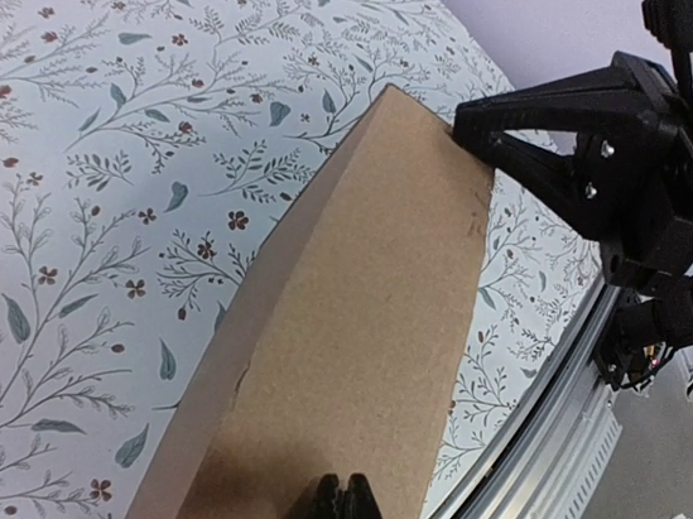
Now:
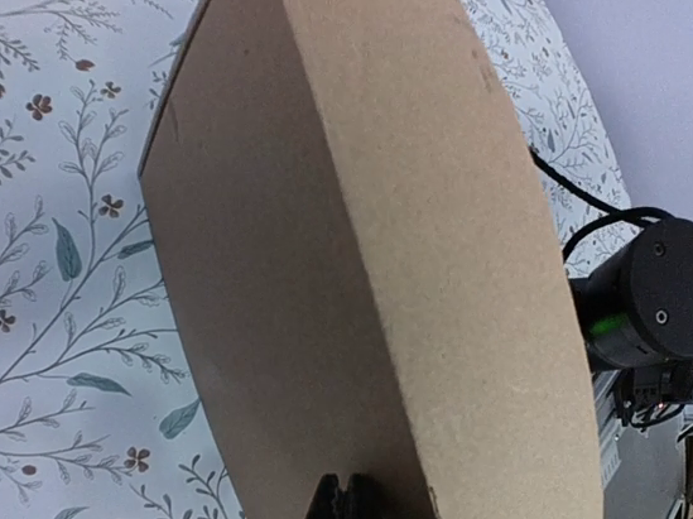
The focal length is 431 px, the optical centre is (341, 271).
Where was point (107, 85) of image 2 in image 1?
[31, 175]
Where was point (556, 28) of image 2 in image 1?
[459, 25]
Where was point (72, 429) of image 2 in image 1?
[41, 469]
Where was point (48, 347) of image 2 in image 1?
[12, 401]
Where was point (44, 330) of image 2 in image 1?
[7, 387]
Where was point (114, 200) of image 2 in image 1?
[49, 269]
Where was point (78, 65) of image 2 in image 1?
[6, 163]
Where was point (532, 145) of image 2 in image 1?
hidden
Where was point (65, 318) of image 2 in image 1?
[22, 375]
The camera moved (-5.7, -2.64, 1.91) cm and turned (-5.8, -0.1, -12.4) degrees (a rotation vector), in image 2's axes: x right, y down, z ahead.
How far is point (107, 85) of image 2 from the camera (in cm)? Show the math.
Same point in image 1: (31, 175)
Lens distortion: too large to triangulate
Estimated depth ≈ 22.1 cm
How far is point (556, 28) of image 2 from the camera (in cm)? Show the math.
Same point in image 1: (459, 25)
Lens distortion: too large to triangulate
Estimated depth ≈ 56.2 cm
